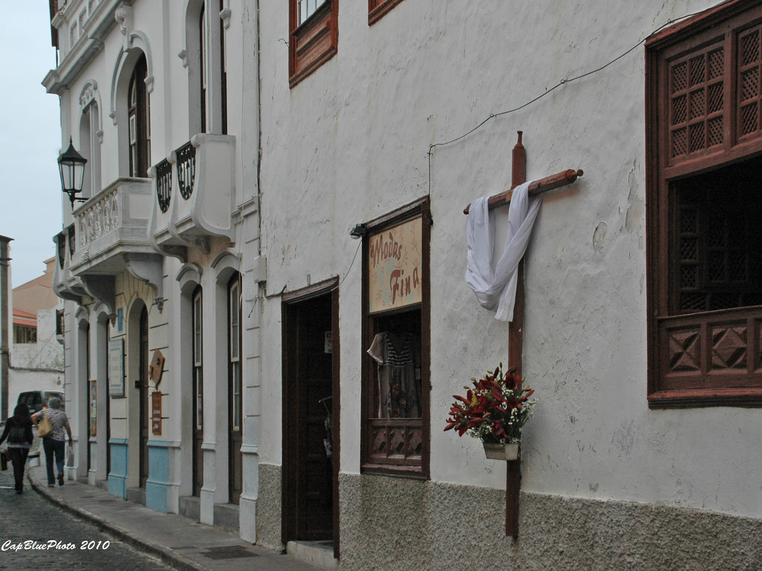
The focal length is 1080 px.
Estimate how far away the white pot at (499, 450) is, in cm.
753.5
